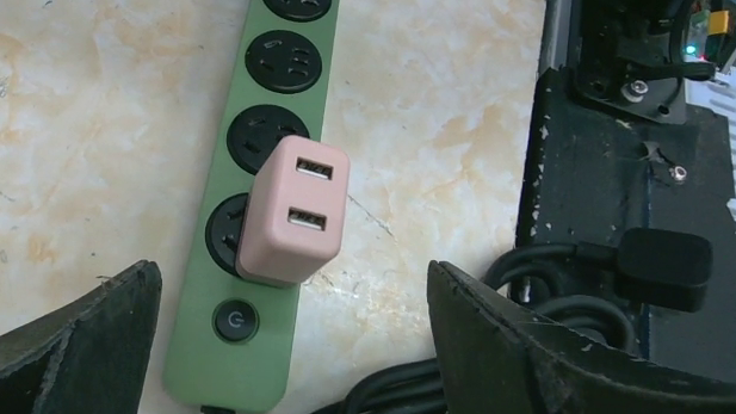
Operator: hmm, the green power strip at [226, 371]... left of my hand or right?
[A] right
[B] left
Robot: B
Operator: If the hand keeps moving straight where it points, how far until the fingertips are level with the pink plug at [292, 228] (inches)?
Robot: 0.6 in.
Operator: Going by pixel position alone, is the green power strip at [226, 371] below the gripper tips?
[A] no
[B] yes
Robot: B
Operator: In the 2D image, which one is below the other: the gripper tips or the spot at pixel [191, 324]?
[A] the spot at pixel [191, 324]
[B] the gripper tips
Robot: A
